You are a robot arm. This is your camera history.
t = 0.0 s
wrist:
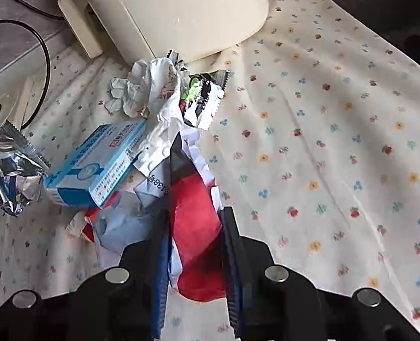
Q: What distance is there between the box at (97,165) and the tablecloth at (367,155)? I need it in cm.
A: Approximately 22 centimeters
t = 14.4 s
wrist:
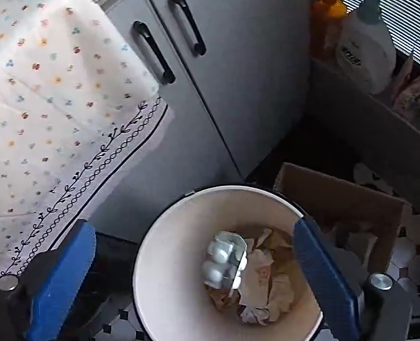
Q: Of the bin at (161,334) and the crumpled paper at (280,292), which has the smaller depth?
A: The bin
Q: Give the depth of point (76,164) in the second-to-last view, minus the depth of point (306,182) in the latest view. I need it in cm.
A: -40 centimeters
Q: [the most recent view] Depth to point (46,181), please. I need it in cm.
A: Approximately 36 centimeters
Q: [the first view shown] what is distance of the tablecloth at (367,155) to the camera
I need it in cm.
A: Approximately 22 centimeters
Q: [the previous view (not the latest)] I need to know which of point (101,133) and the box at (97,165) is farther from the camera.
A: Point (101,133)
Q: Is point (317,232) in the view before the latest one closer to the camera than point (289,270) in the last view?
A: Yes
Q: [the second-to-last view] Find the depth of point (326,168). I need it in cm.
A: Approximately 23 centimeters
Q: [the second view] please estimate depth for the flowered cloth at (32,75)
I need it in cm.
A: Approximately 26 centimeters
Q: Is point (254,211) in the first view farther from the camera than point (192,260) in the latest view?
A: No
